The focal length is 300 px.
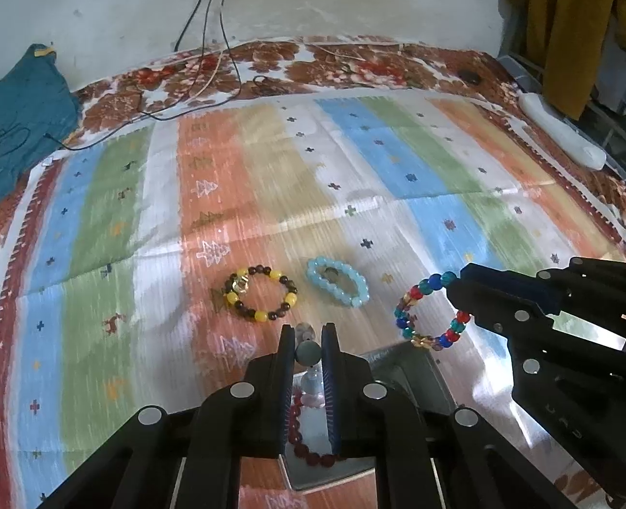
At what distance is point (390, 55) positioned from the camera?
2.680 feet

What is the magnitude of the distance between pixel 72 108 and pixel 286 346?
928 mm

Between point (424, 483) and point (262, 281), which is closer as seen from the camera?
point (424, 483)

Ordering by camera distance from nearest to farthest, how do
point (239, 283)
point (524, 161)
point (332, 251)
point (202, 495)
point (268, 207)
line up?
point (202, 495) < point (239, 283) < point (332, 251) < point (268, 207) < point (524, 161)

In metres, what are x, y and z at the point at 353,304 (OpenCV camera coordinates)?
(0.044, 0.054, 0.322)

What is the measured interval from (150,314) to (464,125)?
2.581 feet

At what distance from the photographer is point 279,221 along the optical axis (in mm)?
391

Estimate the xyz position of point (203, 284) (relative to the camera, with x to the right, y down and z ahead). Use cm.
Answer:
(-12.6, 3.5, 32.6)

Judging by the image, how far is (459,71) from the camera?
84.8 cm

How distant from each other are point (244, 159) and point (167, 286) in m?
0.260

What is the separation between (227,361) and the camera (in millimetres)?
270

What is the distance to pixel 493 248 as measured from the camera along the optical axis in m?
0.390

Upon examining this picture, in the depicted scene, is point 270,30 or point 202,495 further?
point 270,30

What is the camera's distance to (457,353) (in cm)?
28.1

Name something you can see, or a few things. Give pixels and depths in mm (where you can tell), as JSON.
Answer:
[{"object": "striped bedspread", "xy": [253, 175], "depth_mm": 451}, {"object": "metal tray", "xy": [417, 368], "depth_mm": 238}, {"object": "teal shirt", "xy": [18, 116]}, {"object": "dark red bead bracelet", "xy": [298, 443]}, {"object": "light blue bracelet", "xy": [338, 281]}, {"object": "yellow-and-brown bracelet", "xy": [260, 293]}]

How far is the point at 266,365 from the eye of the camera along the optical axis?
3.73 inches

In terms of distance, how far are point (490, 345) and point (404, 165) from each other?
1.099ft

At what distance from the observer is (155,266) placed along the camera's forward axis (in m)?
0.331
